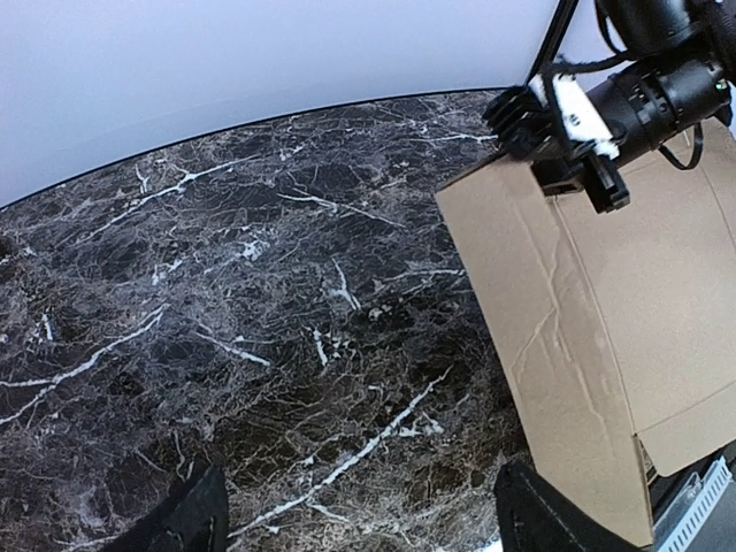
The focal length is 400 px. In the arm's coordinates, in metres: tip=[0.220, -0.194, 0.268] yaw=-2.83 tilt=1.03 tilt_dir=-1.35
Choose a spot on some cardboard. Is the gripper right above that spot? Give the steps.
Cardboard: pixel (612, 384)
Going straight down, the gripper lands at: (320, 508)
Offset right in the picture ≈ 0.137 m
Offset up in the picture ≈ 0.043 m
Picture right, in the arm's axes = (cos(yaw), sin(yaw)) = (cos(-2.83), sin(-2.83)) = (-0.952, -0.307)
Picture up, in the arm's axes = (-sin(yaw), cos(yaw)) = (0.307, -0.952)
Move = offset right * picture right + offset up * picture up = 0.137 * (-0.952, -0.307) + 0.043 * (0.307, -0.952) = (-0.117, -0.083) m
New position = tip + move = (0.220, -0.194) + (-0.117, -0.083) = (0.103, -0.277) m
Distance to move = sqrt((-0.117)^2 + (-0.083)^2) = 0.143 m
Lined up (within 0.02 m)? 0.143 >= 0.02, so no
